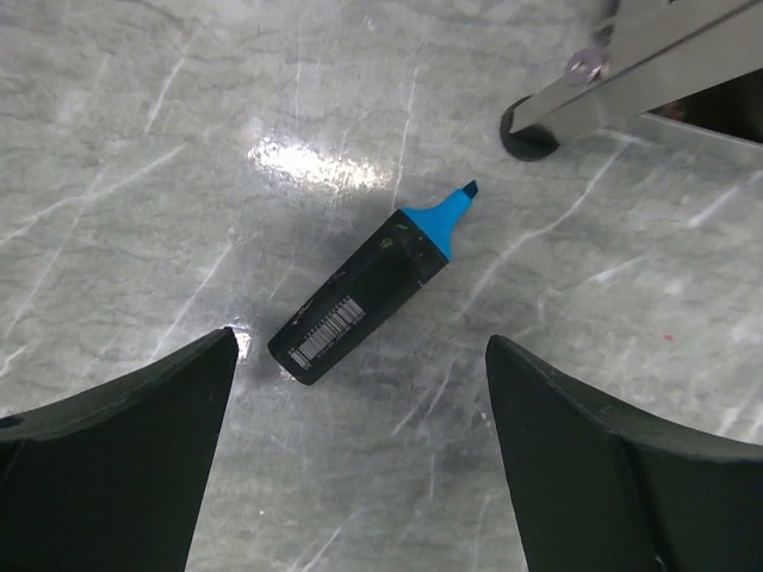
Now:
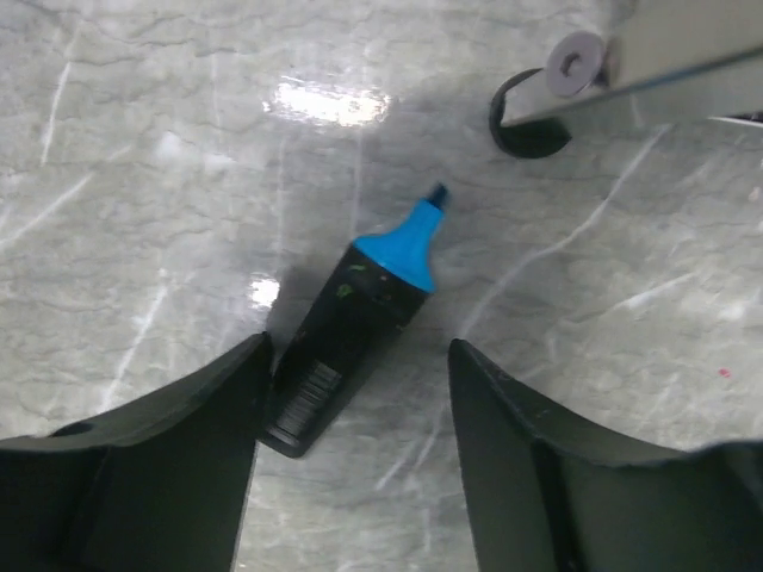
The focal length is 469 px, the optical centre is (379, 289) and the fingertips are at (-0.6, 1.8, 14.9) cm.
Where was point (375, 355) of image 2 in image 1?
[397, 299]
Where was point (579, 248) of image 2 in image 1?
[563, 231]
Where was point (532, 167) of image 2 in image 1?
[530, 167]
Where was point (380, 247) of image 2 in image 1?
[419, 217]
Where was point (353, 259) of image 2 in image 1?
[399, 219]
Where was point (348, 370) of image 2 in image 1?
[373, 309]
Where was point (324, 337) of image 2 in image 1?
[359, 280]
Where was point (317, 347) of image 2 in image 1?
[351, 286]
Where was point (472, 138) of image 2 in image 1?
[487, 142]
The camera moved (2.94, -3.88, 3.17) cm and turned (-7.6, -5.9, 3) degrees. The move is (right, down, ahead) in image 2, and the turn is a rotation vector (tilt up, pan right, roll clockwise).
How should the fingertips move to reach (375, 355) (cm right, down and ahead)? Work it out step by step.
Same point in image 1: (397, 299)
Lens distortion: small
With the camera's turn undone = (397, 299) rotated by (7.6, 5.9, -3) degrees = (445, 234)
Disparity in y = 234 − 355 = -121 px
Pixels from centre = 234 − 289 = -55 px
Depth = (focal length × move down − pixels from centre × move ahead) ÷ disparity = (469 × (-3.88) − (-55) × 3.17) ÷ (-121) = (-1819.72 − (-174.35)) ÷ (-121) = -1645.37 ÷ (-121) = 13.6 cm
Right of the camera = (x − centre x) × depth ÷ focal length = (375 − 379) × 13.6 ÷ 469 = -0.1 cm
Down from the camera = (y − centre y) × depth ÷ focal length = (355 − 289) × 13.6 ÷ 469 = 1.9 cm
From the fingertips = (right, down, depth) − fingertips = (-0.1, 1.9, 13.6) − (-0.6, 1.8, 14.9) = (0.5, 0.1, -1.3) cm
Would closing now pinch that exact spot? yes
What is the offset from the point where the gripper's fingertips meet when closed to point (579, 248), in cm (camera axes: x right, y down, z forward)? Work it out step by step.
Same point in image 1: (563, 231)
Lens distortion: small
With the camera's turn undone = (563, 231) rotated by (7.6, 5.9, -3) degrees = (622, 150)
Disparity in y = 150 − 248 = -98 px
Pixels from centre = 150 − 289 = -139 px
Depth = (focal length × move down − pixels from centre × move ahead) ÷ disparity = (469 × (-3.88) − (-139) × 3.17) ÷ (-98) = (-1819.72 − (-440.63)) ÷ (-98) = -1379.09 ÷ (-98) = 14.1 cm
Right of the camera = (x − centre x) × depth ÷ focal length = (579 − 379) × 14.1 ÷ 469 = 6.0 cm
Down from the camera = (y − centre y) × depth ÷ focal length = (248 − 289) × 14.1 ÷ 469 = -1.2 cm
From the fingertips = (right, down, depth) − fingertips = (6.0, -1.2, 14.1) − (-0.6, 1.8, 14.9) = (6.6, -3.0, -0.8) cm
Would closing now pinch that exact spot? no
